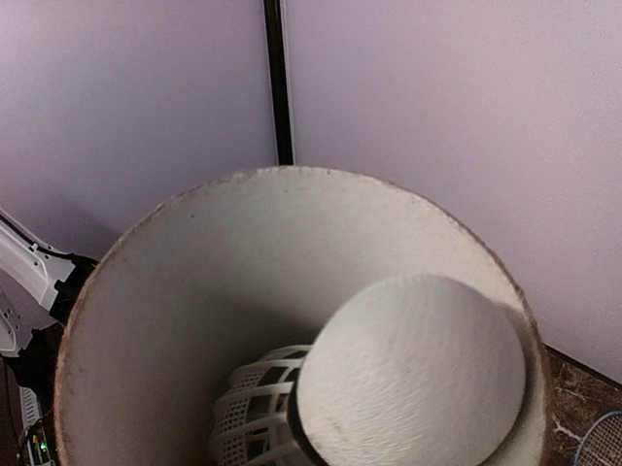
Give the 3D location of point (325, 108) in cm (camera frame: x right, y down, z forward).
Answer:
(5.6, -30.2, 76.3)

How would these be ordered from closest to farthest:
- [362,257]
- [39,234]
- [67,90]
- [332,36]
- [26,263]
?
[362,257] → [26,263] → [67,90] → [39,234] → [332,36]

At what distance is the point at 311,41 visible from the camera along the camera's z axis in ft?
2.31

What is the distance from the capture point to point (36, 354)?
40.3cm

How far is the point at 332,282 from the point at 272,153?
2.821 ft

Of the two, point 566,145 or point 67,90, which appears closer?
point 566,145

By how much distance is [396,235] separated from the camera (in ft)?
0.26

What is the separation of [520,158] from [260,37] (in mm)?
664

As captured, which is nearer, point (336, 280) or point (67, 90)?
point (336, 280)

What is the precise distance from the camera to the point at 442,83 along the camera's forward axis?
52.1 cm

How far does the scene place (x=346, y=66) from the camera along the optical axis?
2.179 feet

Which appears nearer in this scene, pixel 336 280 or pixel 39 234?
pixel 336 280

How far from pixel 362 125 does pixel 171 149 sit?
1.415 ft

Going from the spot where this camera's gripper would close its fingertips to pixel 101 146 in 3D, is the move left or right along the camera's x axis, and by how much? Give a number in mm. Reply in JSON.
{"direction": "left", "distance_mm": 414}

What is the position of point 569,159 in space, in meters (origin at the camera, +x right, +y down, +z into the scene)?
(0.419, -0.116, 0.398)

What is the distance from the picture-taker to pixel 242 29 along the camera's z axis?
70.4 cm

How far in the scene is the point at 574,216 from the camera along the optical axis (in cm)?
41.8

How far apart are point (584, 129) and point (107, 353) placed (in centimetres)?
58.6

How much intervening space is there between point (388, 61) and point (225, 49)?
0.38 metres

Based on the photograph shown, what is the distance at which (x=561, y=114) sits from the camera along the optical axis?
0.38 m

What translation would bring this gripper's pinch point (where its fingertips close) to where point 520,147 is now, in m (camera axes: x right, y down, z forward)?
(0.361, -0.195, 0.365)

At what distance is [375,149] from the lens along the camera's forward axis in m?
0.70

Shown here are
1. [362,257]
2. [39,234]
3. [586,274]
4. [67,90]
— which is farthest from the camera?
[39,234]

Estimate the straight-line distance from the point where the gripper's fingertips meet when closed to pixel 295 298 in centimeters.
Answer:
3.3

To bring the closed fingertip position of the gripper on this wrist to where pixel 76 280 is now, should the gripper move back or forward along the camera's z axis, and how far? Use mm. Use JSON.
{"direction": "forward", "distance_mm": 236}

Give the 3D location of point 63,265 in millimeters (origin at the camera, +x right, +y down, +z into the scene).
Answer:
(-284, 38, 326)

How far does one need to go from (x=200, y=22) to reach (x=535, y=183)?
0.75 metres
